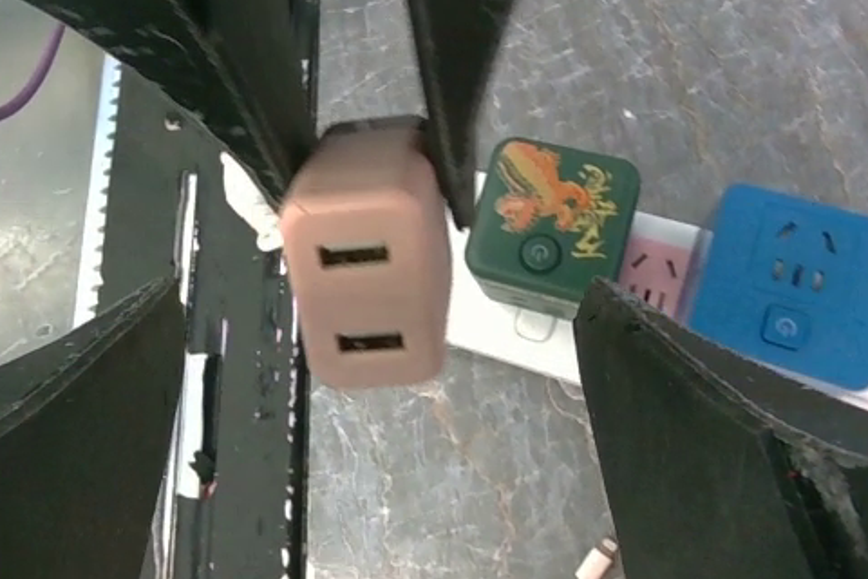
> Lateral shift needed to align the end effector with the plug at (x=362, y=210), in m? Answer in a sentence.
For the fingers to line up with the plug at (x=362, y=210), the hand should shift 0.003 meters to the left.
